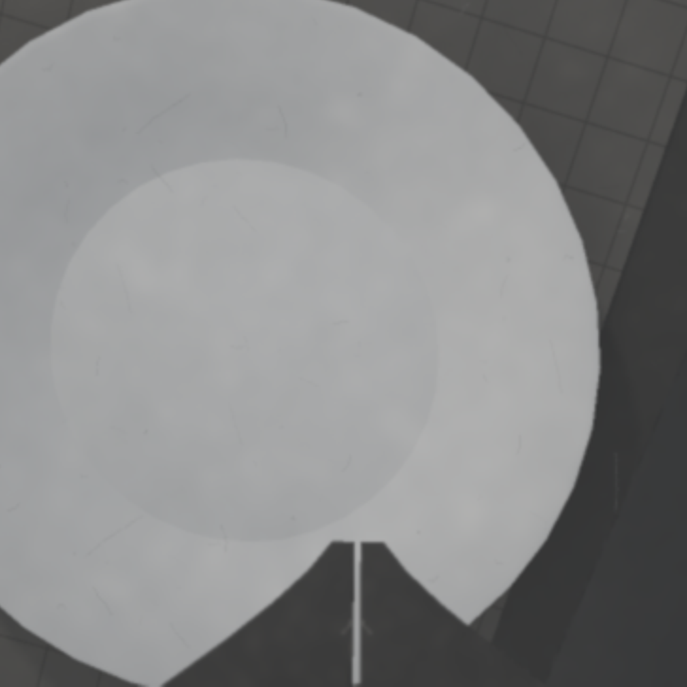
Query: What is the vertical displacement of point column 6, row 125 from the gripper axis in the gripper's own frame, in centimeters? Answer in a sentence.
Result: The up/down move of the end effector in its own frame that lines it up with point column 6, row 125 is 6.8 centimetres up.
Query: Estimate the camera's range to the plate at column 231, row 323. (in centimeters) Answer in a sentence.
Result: The depth of the plate at column 231, row 323 is 27.0 centimetres.
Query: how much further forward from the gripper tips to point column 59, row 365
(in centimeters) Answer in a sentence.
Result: The axial distance from the jaws to point column 59, row 365 is 17.3 centimetres.
